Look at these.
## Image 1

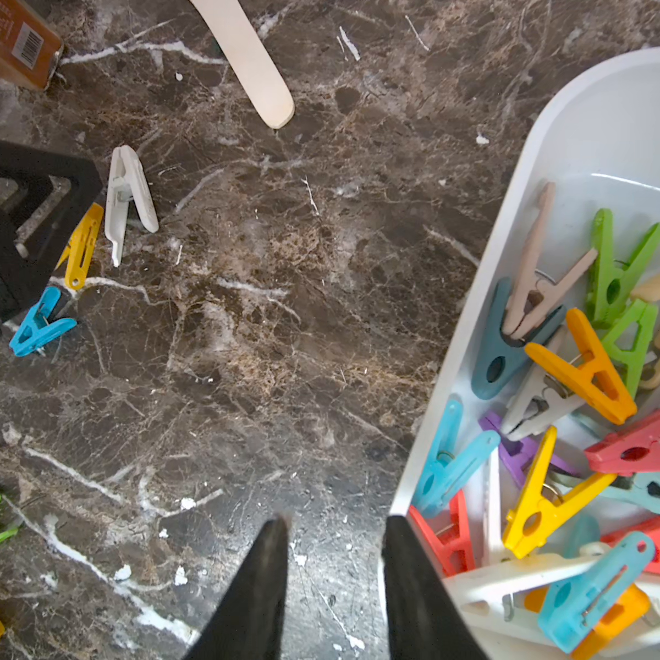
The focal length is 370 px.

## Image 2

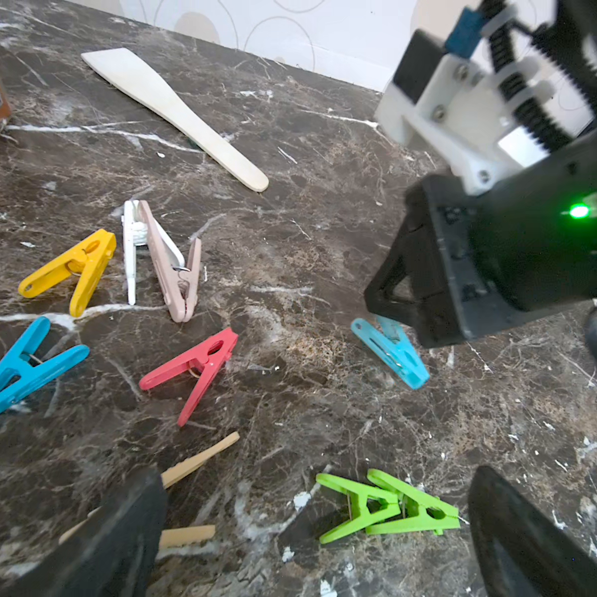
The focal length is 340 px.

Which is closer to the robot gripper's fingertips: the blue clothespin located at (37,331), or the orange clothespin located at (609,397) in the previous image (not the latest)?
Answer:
orange clothespin
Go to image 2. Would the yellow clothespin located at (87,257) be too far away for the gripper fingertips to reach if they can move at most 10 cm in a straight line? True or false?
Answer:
true
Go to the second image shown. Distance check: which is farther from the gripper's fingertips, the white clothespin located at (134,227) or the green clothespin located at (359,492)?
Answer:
white clothespin
